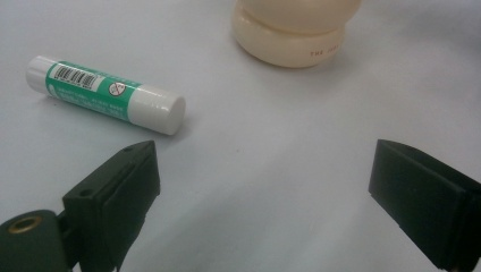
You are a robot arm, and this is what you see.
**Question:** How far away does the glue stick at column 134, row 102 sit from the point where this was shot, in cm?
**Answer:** 14.3 centimetres

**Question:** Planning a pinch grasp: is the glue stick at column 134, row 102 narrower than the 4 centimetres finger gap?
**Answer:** Yes

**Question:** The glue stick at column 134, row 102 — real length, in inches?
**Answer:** 3.9 inches

